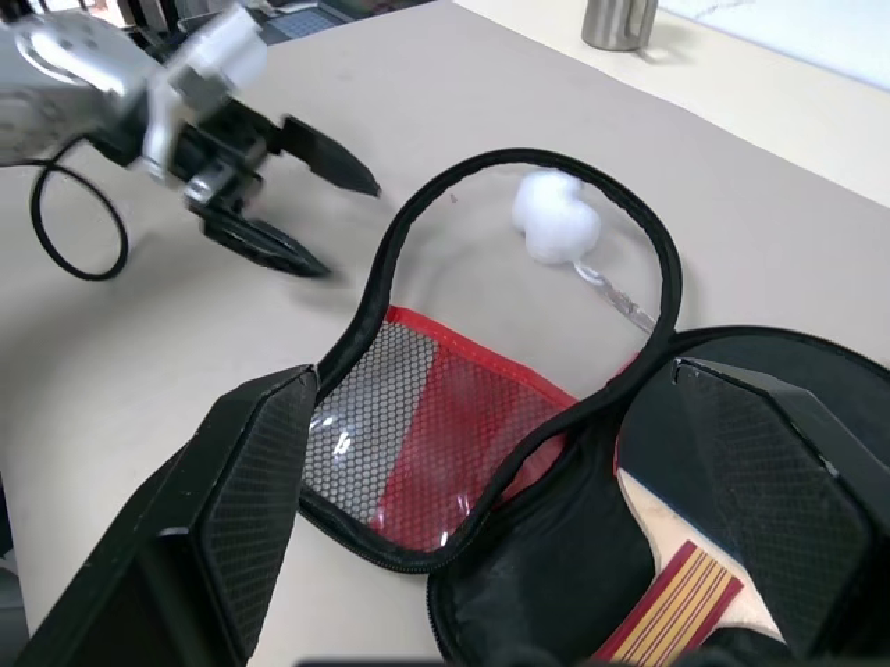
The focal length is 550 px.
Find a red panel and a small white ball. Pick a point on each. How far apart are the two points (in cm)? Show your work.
Red panel: at (459, 418), depth: about 28.2 cm
Small white ball: at (556, 214), depth: about 34.3 cm
Gap across the image: about 13.5 cm
Depth gap = 34.3 - 28.2 = 6.1 cm
Distance = sqrt(gap across the image^2 + depth gap^2) = sqrt(13.5^2 + 6.1^2) = 14.8 cm
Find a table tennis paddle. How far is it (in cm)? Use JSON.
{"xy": [682, 591], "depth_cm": 22.7}
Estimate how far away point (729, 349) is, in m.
0.304
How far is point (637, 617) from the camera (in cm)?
22.2
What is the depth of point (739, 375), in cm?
8.8
